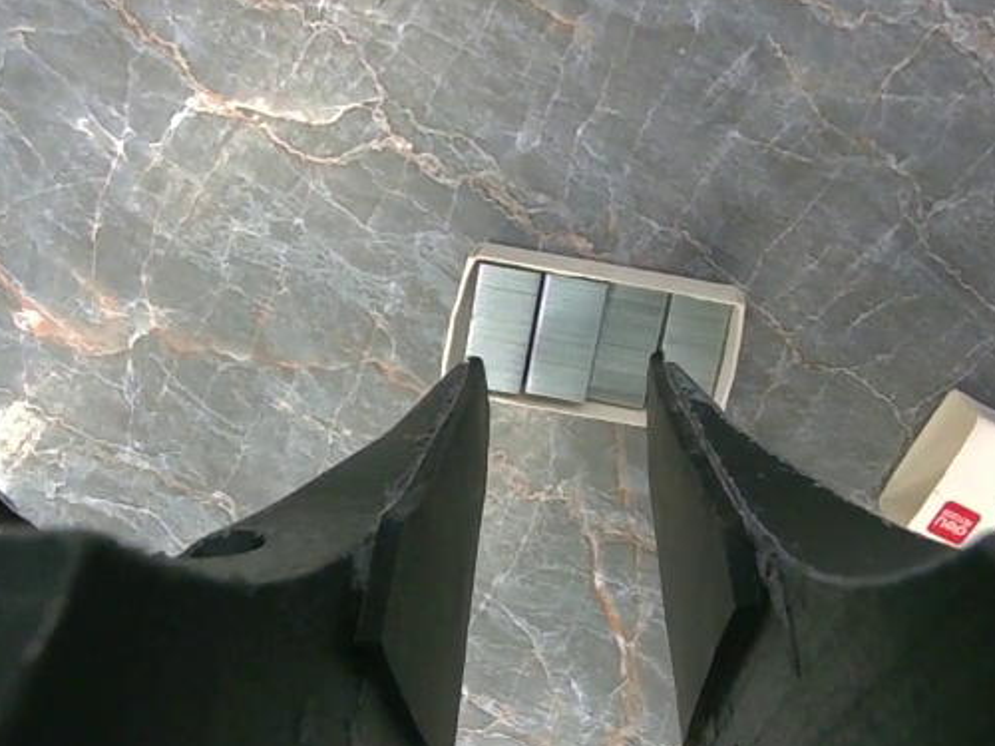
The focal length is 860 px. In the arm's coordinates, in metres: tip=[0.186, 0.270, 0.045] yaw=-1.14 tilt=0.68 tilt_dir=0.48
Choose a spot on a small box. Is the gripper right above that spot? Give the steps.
Small box: pixel (986, 478)
Spot straight below the gripper: (572, 340)
Error right in the picture ≈ 0.083 m
Error up in the picture ≈ -0.027 m
Picture right, in the arm's axes = (cos(yaw), sin(yaw)) = (cos(-1.14), sin(-1.14)) = (0.418, -0.909)
Picture up, in the arm's axes = (-sin(yaw), cos(yaw)) = (0.909, 0.418)
Move = error right · picture right + error up · picture up = 0.083 · (0.418, -0.909) + (-0.027) · (0.909, 0.418) = (0.010, -0.087) m
Goal = tip + move = (0.186, 0.270) + (0.010, -0.087) = (0.196, 0.183) m
Distance to move = √(0.010² + (-0.087)²) = 0.088 m
Lined up (within 0.02 m)? 0.088 ≥ 0.02, so no
